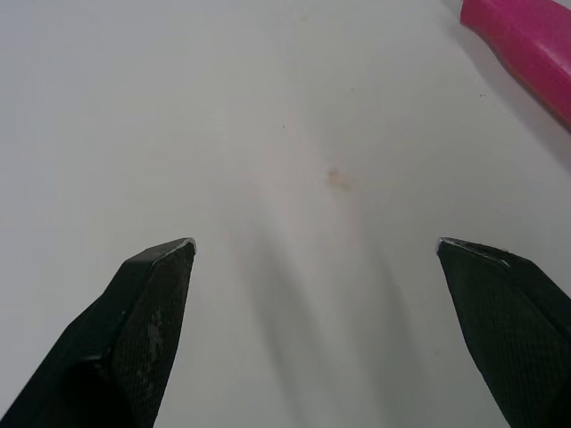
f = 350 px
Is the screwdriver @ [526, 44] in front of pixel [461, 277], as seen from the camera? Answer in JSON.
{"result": false}

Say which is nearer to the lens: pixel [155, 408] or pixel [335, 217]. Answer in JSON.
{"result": "pixel [155, 408]"}

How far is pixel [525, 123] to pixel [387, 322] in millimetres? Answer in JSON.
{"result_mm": 95}

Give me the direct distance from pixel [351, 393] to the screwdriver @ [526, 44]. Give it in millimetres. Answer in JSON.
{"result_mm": 145}

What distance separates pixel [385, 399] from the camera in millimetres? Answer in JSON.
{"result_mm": 127}

